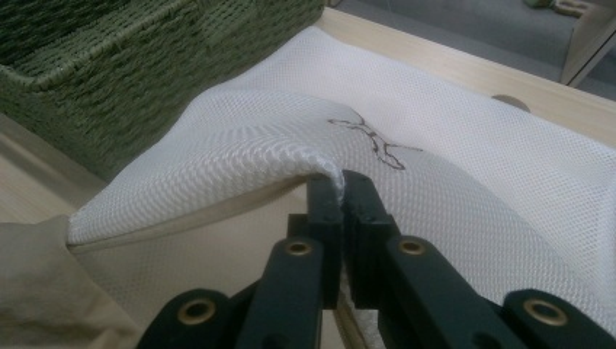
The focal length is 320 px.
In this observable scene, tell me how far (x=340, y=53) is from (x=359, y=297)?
0.358 meters

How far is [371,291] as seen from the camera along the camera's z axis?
0.079 metres

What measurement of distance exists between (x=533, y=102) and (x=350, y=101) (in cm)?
21.7

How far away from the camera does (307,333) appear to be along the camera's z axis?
0.048m

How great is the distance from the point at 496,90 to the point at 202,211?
39.0 cm

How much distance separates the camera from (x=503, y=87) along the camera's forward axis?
1.253ft

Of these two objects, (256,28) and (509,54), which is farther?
(509,54)

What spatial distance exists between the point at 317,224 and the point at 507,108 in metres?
0.356

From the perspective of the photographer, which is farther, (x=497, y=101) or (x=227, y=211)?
(x=497, y=101)

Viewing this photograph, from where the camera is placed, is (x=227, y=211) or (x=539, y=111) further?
(x=539, y=111)

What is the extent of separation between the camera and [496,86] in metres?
0.383

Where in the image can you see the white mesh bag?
[451,175]

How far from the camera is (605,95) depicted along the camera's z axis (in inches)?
48.53

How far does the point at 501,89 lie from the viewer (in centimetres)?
38.1

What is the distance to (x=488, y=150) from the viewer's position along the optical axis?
315mm

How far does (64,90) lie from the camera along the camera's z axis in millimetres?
211

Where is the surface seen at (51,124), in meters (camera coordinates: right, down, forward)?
(-0.203, -0.040, 0.249)

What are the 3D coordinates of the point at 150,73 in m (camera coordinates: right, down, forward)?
(-0.130, -0.084, 0.260)
